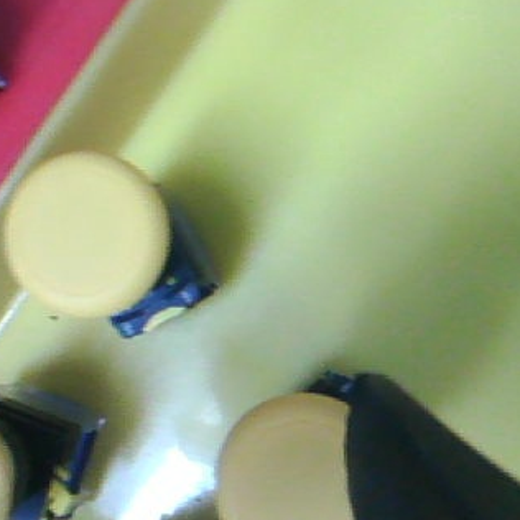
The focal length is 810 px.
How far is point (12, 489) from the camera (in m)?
0.187
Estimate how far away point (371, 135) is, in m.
0.246
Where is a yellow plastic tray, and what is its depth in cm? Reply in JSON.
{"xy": [397, 66], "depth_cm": 24.7}
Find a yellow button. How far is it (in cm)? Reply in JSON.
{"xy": [86, 226], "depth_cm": 18.3}
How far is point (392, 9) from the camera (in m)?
0.250
